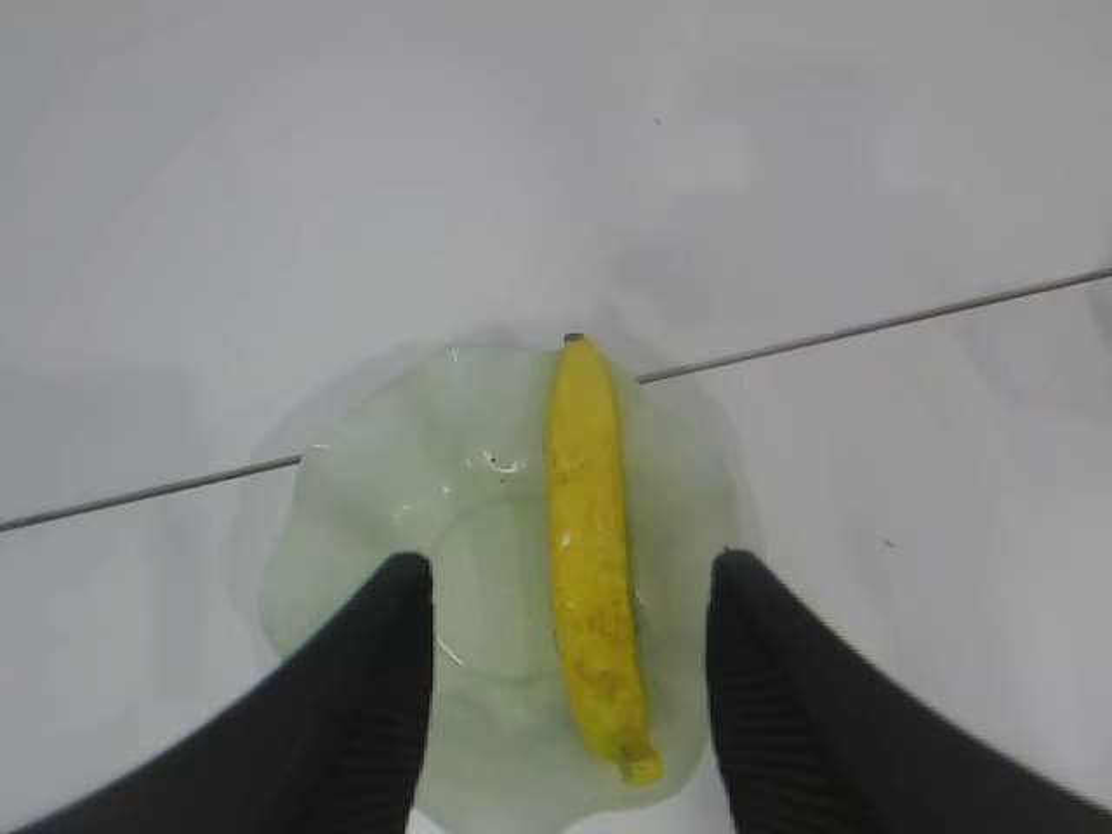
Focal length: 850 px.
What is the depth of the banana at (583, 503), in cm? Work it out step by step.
True size ≈ 18.5 cm
Edges: (564, 347), (616, 761)
Size in pixels = √((616 − 564)² + (761 − 347)²) = 417 px
Depth = focal length × true size ÷ size in pixels = 850 × 18.5 ÷ 417 = 37.7 cm
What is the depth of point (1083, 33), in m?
0.572
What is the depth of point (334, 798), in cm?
7.3
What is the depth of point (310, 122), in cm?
53.6
